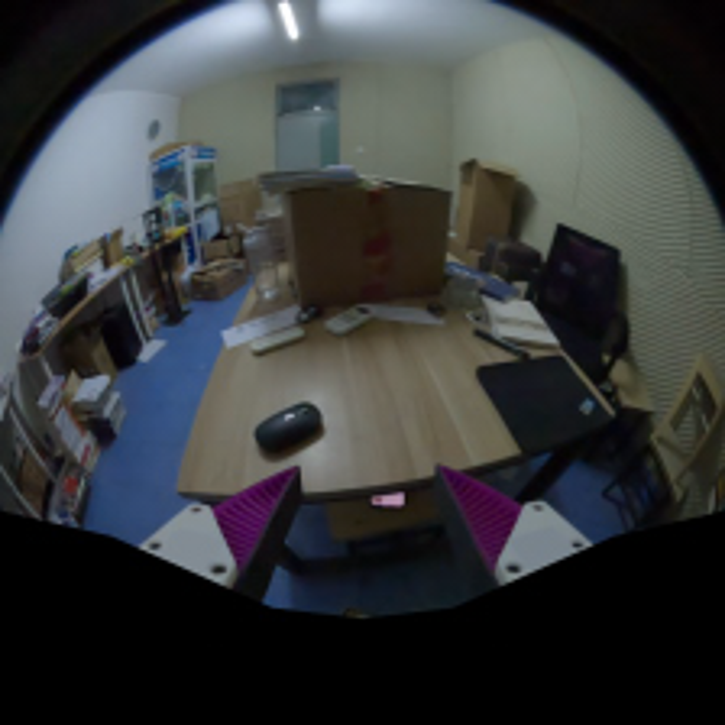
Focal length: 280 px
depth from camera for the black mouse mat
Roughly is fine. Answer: Around 443 millimetres
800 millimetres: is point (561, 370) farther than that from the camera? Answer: No
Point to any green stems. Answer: No green stems in view
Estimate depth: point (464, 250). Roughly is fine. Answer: Around 2187 millimetres
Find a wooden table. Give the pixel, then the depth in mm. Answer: (383, 383), 486 millimetres
